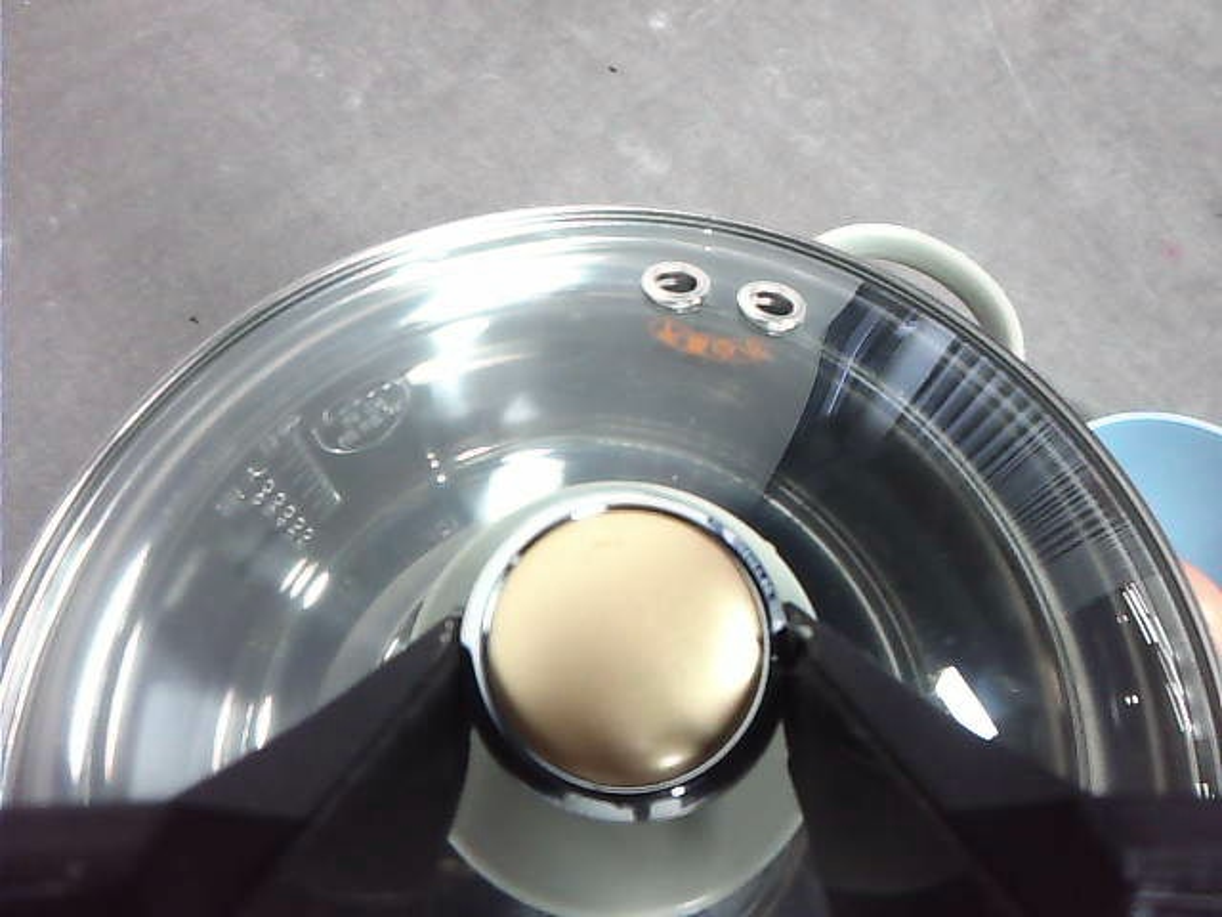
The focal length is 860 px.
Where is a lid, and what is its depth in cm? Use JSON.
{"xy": [312, 495], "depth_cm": 20.6}
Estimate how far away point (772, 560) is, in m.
0.153
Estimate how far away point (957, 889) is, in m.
0.073
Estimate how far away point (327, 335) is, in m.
0.201
